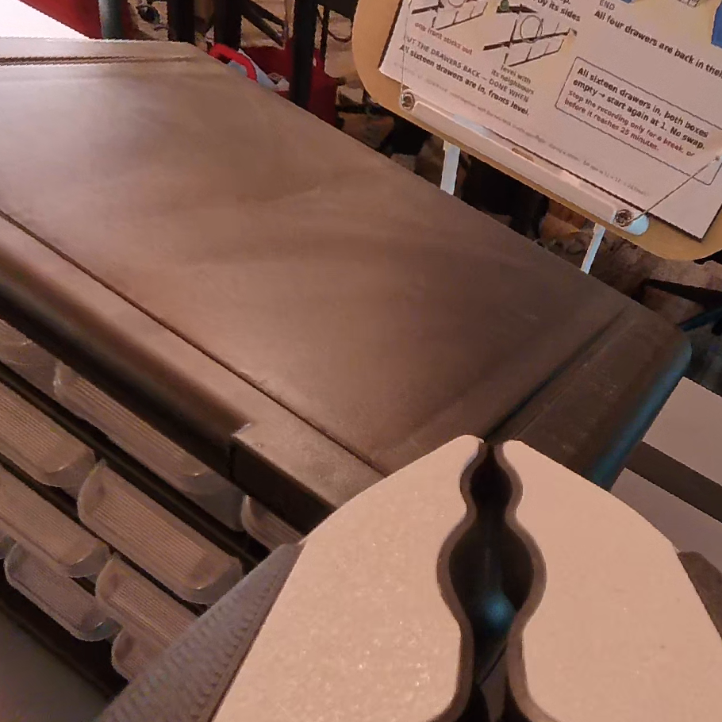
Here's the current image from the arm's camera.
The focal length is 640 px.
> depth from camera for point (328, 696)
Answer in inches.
3
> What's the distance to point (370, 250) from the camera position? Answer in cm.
21
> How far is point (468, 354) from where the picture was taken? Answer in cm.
17
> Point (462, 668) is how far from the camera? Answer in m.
0.07
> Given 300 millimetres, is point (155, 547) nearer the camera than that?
yes
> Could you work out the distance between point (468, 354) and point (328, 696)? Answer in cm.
12
